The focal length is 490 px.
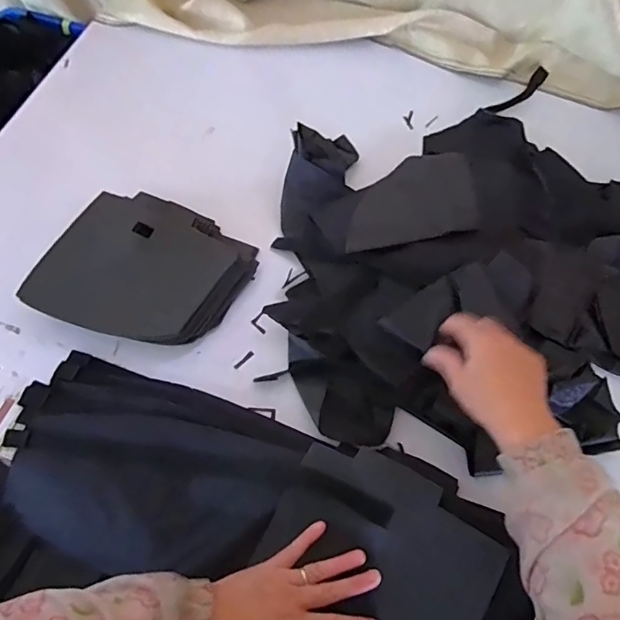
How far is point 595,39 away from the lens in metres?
0.719

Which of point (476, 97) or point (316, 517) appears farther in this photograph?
point (476, 97)

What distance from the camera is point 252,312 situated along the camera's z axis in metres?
0.651

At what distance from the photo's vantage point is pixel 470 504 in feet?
1.694

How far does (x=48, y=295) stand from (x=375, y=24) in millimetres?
659

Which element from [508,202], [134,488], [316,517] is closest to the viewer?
[316,517]

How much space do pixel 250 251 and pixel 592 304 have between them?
44.0 centimetres

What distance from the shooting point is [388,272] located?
606 mm

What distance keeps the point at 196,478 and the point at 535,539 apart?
13.81 inches

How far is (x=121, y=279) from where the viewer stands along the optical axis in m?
0.626

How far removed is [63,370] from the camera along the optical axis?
2.036 feet

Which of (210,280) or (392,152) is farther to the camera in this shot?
(392,152)

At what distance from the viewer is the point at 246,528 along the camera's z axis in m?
0.505

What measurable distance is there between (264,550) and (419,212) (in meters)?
0.440

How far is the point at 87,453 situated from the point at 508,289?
526mm

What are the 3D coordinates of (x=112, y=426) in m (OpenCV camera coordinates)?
(-0.227, 0.135, 0.574)

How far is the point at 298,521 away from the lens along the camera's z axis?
0.490 meters

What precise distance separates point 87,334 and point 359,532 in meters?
0.423

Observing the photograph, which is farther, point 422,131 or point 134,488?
point 422,131

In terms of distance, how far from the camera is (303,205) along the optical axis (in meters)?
0.693

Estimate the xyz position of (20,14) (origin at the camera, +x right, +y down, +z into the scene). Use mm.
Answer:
(-602, -613, 1111)

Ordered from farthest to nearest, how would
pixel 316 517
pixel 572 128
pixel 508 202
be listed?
pixel 572 128, pixel 508 202, pixel 316 517

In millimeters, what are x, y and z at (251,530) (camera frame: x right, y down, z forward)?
(-60, 229, 502)
